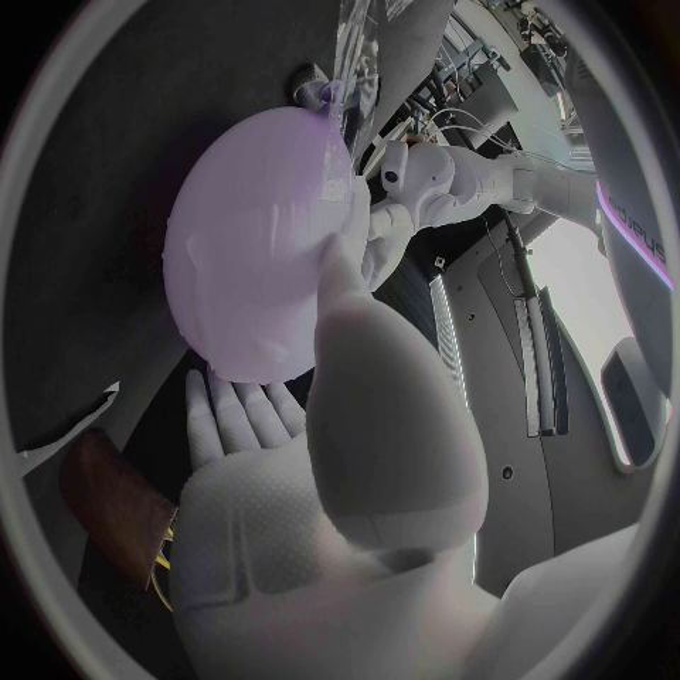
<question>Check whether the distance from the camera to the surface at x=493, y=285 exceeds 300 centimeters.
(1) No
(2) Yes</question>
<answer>(1) No</answer>
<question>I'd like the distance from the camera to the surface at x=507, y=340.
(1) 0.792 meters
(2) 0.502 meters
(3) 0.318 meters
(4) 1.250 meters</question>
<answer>(4) 1.250 meters</answer>
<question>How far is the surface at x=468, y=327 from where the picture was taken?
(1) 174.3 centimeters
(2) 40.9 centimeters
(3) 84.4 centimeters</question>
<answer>(1) 174.3 centimeters</answer>
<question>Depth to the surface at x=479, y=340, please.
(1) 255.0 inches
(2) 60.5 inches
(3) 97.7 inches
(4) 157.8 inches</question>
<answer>(2) 60.5 inches</answer>
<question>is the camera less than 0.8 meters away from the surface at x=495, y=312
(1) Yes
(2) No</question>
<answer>(2) No</answer>
